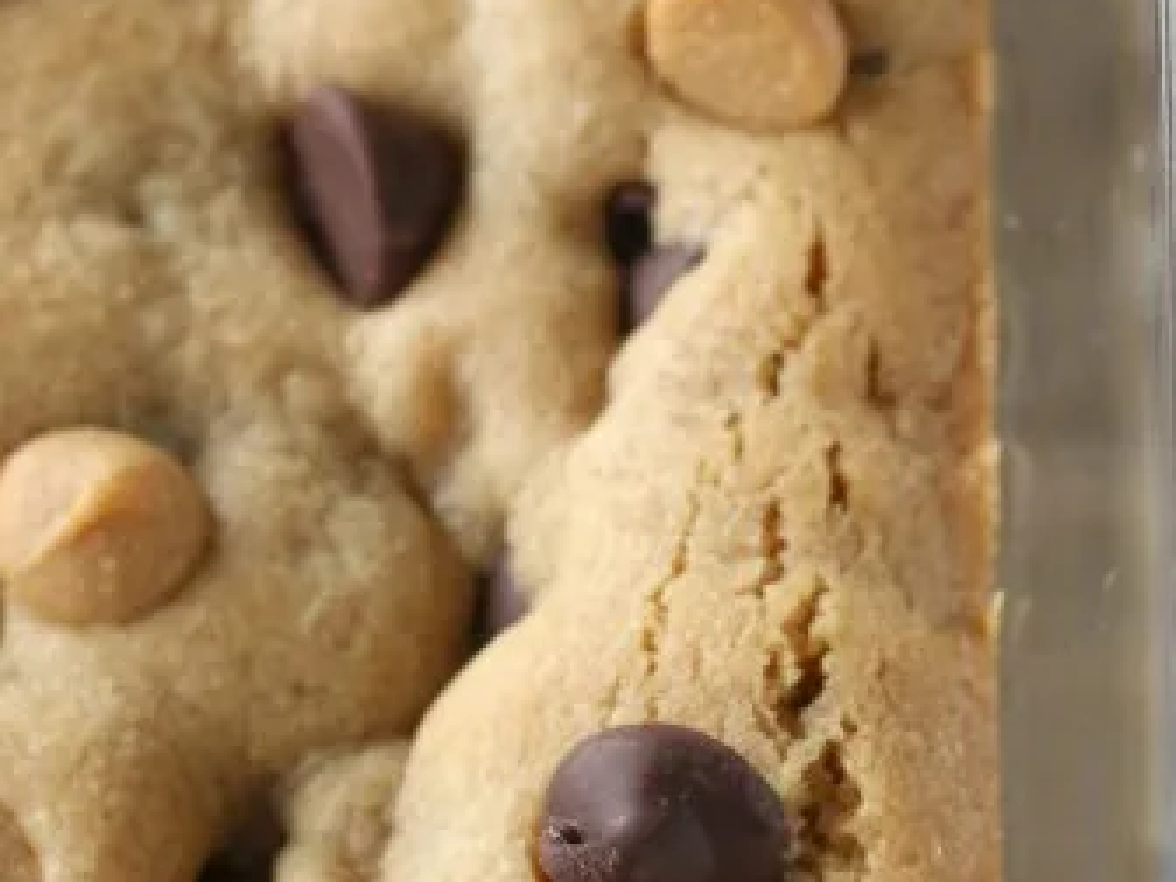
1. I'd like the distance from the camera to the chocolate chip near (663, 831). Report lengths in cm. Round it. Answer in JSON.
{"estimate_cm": 26}
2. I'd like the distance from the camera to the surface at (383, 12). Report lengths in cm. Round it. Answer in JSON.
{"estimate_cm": 28}
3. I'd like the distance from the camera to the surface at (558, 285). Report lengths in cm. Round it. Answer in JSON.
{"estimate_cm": 28}
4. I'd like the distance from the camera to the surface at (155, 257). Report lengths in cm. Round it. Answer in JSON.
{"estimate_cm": 28}
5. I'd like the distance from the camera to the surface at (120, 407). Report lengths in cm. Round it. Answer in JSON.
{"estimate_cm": 28}
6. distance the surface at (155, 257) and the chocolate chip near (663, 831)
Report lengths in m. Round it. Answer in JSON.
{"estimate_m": 0.04}
